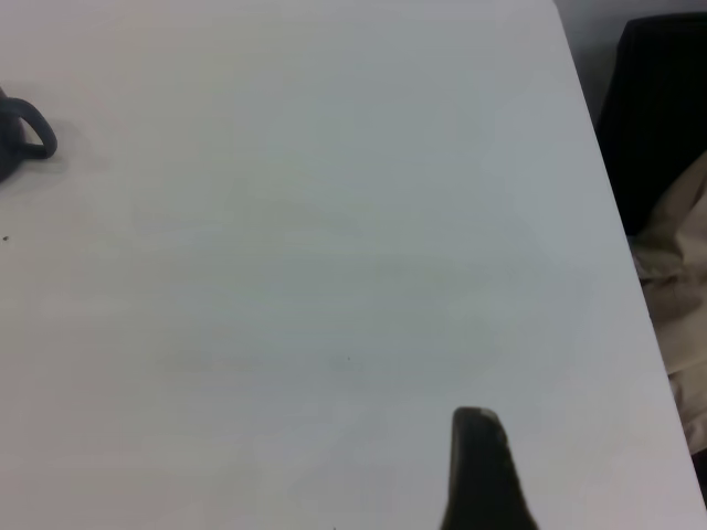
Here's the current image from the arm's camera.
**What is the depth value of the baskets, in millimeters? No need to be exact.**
I don't see any baskets in this image.

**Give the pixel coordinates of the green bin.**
I'd need a view that shows the green bin, and this one doesn't.

**I need the actual distance from the point at (348, 41) to the point at (159, 20), not the on-screen one. I need it in millimeters. No need to be exact.**
About 183 mm.

